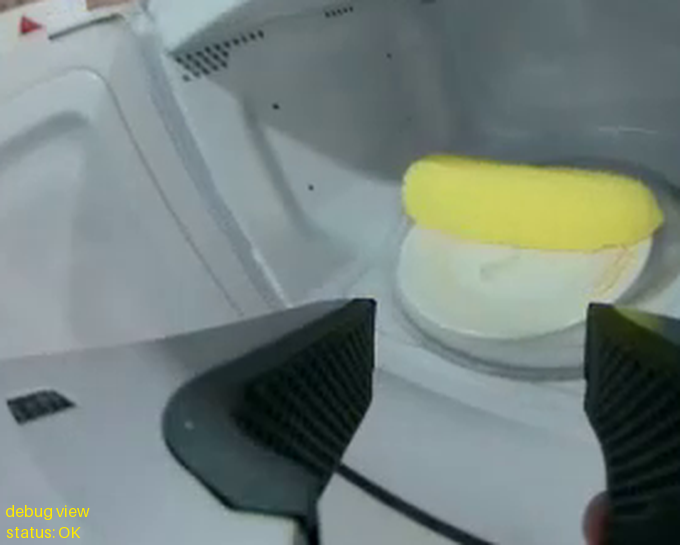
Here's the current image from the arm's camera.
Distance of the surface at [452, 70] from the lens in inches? 12.7 inches.
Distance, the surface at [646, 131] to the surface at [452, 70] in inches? 7.9 inches.
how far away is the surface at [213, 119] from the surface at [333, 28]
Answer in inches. 4.5 inches.
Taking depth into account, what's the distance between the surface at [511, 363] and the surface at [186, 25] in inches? 9.0 inches.
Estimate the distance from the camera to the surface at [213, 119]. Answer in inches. 8.4 inches.
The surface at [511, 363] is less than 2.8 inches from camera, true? No.
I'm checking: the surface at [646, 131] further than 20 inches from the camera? No.
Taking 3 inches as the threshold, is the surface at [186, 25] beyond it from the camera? Yes.
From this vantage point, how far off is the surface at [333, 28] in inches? 9.5 inches.
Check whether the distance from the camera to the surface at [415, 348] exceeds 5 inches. Yes.
